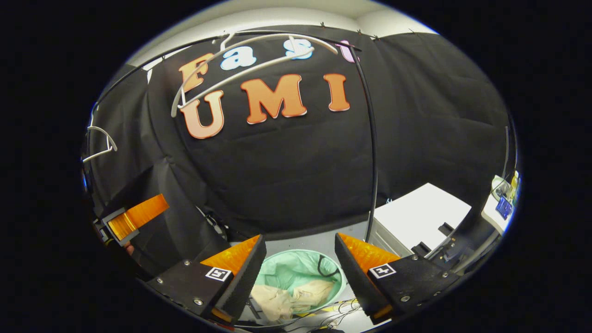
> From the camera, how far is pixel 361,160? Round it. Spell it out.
one hundred centimetres
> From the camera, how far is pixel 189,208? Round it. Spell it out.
eighty-four centimetres
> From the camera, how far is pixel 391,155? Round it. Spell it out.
one hundred six centimetres
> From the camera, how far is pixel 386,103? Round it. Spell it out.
ninety-two centimetres
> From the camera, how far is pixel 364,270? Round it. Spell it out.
seven centimetres
